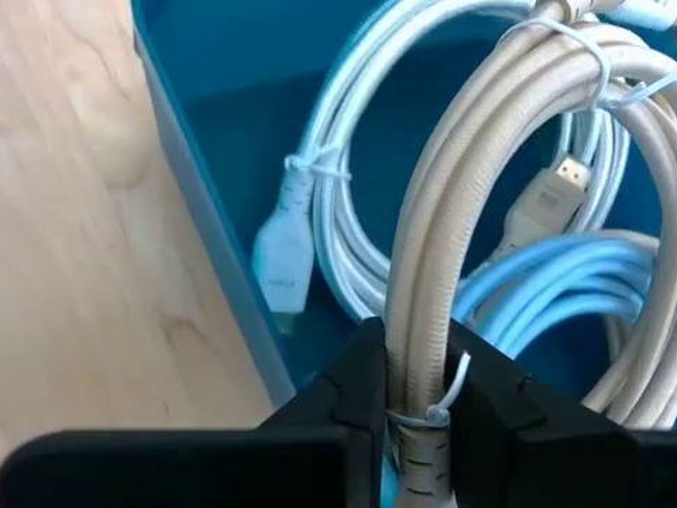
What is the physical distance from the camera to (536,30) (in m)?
0.090

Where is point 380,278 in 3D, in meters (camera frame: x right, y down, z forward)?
(0.015, 0.009, 0.161)

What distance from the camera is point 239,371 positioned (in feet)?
0.536

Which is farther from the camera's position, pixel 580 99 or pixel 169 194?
pixel 169 194

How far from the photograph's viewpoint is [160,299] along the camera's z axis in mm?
156

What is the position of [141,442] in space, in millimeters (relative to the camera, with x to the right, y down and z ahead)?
(-15, 15, 36)

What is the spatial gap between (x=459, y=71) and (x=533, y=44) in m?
0.105

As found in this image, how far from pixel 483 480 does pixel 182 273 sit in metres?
0.122

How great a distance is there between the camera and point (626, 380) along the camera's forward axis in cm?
12.4

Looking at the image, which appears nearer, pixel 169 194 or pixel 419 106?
pixel 169 194

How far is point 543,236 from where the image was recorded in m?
0.174

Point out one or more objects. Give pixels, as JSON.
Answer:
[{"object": "white cable", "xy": [332, 199]}, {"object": "beige coiled cable", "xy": [549, 206]}]

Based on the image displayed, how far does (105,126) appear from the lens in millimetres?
155

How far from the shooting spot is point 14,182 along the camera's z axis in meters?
0.142

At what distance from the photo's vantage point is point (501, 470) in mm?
60

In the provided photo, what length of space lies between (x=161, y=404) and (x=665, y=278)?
0.156 meters

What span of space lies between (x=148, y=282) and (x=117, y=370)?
2.9 cm

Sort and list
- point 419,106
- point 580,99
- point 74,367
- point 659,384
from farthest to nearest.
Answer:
point 419,106 > point 74,367 > point 659,384 > point 580,99
